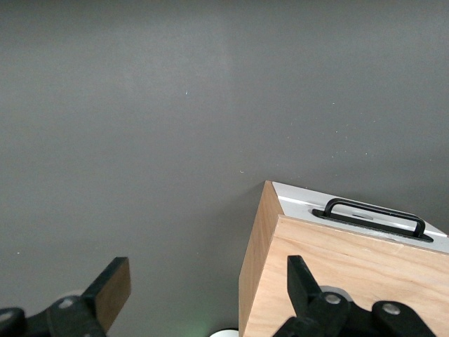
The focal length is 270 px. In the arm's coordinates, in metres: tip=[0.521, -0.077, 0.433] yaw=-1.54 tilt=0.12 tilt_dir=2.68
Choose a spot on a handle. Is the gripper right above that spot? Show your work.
Handle: pixel (418, 232)
Where the gripper would land: (233, 160)
Error right in the picture ~ 0.313 m
Error up in the picture ~ -0.100 m
Picture right, in the arm's axes = (cos(yaw), sin(yaw)) = (cos(-1.54), sin(-1.54)) = (0.031, -1.000)
Picture up, in the arm's axes = (-sin(yaw), cos(yaw)) = (1.000, 0.031)
Move = error right * picture right + error up * picture up = 0.313 * (0.031, -1.000) + (-0.100) * (1.000, 0.031) = (-0.090, -0.316) m
New position = tip + move = (0.521, -0.077) + (-0.090, -0.316) = (0.431, -0.393) m
Distance to move = sqrt((-0.090)**2 + (-0.316)**2) = 0.329 m
Lined up (within 0.02 m)? 0.329 >= 0.02, so no
